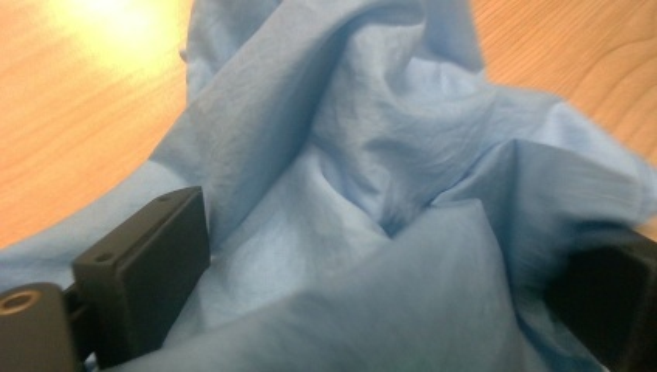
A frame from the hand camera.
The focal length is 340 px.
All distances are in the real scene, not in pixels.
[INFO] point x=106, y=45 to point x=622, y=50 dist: 265 mm
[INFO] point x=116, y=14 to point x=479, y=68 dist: 191 mm
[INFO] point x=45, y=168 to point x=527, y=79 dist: 222 mm
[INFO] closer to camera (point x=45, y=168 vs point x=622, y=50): Point x=45, y=168
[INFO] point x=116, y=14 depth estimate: 179 mm
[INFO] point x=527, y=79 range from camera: 163 mm
